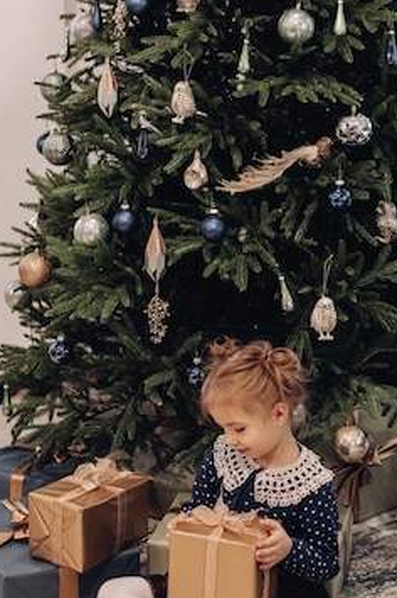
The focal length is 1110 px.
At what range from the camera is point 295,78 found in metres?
2.28

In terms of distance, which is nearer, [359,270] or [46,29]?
[359,270]

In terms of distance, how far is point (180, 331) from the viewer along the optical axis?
2.46 m

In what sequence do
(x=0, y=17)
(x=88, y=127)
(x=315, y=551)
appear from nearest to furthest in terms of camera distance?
(x=315, y=551)
(x=88, y=127)
(x=0, y=17)

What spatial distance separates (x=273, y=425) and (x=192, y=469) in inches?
20.9

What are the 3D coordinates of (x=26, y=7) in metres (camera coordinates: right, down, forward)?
(-0.52, -0.88, 3.35)

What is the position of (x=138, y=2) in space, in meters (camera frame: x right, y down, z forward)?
(-0.13, -0.62, 2.31)

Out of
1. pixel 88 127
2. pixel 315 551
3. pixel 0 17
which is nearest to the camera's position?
pixel 315 551

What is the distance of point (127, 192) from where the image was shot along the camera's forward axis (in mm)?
2354

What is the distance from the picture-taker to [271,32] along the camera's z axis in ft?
7.71

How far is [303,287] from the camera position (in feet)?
7.71

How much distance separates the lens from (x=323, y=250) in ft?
8.01

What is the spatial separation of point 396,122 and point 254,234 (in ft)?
1.26

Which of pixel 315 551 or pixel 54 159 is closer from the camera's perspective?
pixel 315 551

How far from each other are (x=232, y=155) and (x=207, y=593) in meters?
0.87

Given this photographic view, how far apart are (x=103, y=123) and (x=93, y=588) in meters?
0.97

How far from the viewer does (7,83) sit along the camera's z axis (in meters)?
3.40

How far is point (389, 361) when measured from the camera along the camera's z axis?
8.52 ft

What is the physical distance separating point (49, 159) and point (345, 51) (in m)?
0.77

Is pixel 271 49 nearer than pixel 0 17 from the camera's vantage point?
Yes

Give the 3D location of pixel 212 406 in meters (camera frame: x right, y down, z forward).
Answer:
(0.03, 0.19, 2.02)

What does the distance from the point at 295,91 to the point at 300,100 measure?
0.09 ft

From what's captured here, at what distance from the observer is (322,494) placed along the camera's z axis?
206 centimetres
